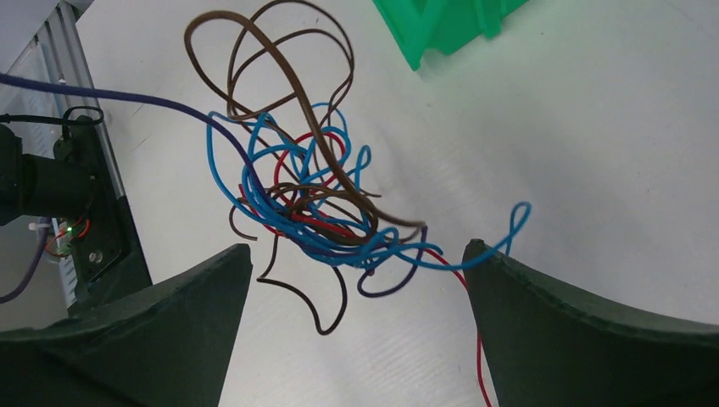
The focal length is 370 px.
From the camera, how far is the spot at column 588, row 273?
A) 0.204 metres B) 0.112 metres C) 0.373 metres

A

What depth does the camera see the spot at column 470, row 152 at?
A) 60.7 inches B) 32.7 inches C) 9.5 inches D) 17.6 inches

C

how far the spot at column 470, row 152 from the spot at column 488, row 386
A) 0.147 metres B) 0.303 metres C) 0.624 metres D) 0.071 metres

A

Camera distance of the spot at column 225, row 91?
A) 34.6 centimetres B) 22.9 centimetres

A

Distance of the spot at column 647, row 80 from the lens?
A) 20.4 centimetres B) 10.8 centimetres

A

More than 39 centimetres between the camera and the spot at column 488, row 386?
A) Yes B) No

B

